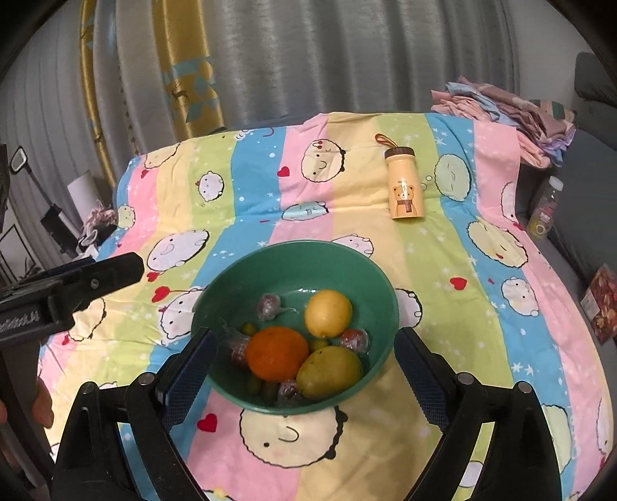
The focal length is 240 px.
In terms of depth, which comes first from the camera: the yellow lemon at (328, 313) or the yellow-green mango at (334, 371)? Looks like the yellow-green mango.
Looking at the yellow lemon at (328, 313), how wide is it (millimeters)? Something like 54 mm.
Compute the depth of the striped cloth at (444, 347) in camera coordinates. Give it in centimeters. Looks like 23.3 cm.
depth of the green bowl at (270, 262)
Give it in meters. 0.303 m or so.
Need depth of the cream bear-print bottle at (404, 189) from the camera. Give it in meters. The camera is 0.398 m from the cream bear-print bottle at (404, 189).
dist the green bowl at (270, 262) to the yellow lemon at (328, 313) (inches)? Roughly 4.1 in.
